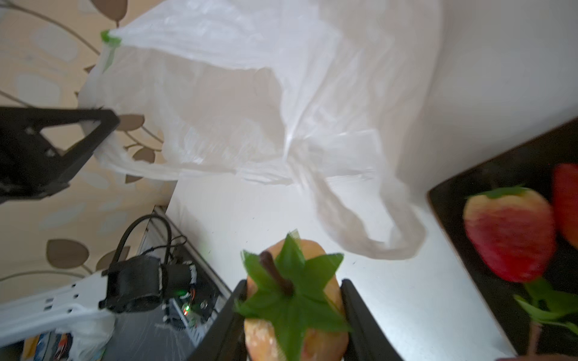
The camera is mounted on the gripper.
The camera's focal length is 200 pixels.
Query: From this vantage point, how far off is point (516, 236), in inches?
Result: around 6.5in
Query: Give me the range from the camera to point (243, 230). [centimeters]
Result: around 40.9cm
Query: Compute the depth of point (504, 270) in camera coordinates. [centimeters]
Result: around 17.7cm
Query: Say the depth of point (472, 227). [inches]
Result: around 7.4in
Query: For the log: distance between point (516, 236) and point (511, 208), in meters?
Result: around 0.022m
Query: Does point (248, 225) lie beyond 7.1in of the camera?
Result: yes
